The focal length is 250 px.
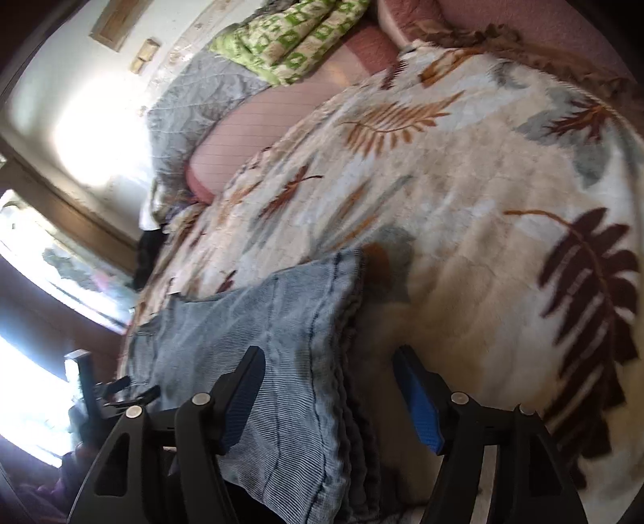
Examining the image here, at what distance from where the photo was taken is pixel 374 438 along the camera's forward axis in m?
0.10

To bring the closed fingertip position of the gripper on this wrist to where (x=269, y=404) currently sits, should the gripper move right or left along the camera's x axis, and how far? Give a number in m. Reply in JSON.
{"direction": "left", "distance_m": 0.038}

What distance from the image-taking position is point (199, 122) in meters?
0.55

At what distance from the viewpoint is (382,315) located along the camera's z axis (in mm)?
131

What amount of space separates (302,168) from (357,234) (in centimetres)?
20.0

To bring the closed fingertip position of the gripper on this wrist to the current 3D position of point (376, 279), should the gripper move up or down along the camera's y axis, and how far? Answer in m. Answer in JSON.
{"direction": "up", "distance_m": 0.039}

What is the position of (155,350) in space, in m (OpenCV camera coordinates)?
(-0.307, 0.119, 0.354)

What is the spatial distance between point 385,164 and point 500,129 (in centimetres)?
11.2

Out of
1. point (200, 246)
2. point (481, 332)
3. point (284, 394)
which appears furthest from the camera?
point (200, 246)

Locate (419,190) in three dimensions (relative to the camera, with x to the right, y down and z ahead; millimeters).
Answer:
(67, -66, 159)

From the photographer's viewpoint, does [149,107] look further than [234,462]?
Yes

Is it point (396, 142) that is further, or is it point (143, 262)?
point (143, 262)

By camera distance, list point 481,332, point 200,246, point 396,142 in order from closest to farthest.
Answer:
point 481,332, point 396,142, point 200,246

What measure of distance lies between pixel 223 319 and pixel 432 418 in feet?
0.68

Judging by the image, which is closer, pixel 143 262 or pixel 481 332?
pixel 481 332

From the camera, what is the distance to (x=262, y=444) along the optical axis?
13.7cm

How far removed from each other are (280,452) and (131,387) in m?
0.45

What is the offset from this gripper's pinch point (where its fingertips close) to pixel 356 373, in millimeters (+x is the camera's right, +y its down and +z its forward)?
(15, 11, -4)

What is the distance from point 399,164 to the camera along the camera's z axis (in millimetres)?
190

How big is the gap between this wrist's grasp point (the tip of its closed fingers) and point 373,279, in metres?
0.05

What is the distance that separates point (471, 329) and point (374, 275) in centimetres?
6.9

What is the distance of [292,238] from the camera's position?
0.794ft

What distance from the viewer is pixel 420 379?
0.08 meters

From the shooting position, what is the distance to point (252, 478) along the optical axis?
12.5 centimetres

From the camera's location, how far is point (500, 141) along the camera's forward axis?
0.12m

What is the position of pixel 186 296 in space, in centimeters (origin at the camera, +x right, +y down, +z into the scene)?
(-27.0, 2.4, 42.1)

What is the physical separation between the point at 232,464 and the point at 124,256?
163.5cm
